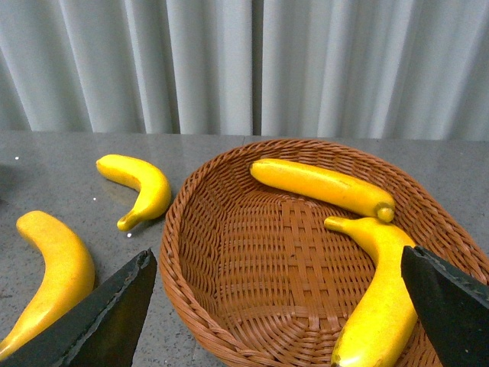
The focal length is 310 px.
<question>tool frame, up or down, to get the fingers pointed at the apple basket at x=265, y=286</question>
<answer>Down</answer>
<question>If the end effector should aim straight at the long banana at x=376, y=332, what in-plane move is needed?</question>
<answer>2.9 inches right, 4.1 inches down</answer>
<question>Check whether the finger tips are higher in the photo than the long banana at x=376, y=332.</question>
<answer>Yes</answer>
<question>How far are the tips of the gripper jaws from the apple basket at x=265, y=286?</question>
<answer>About 7.3 inches</answer>
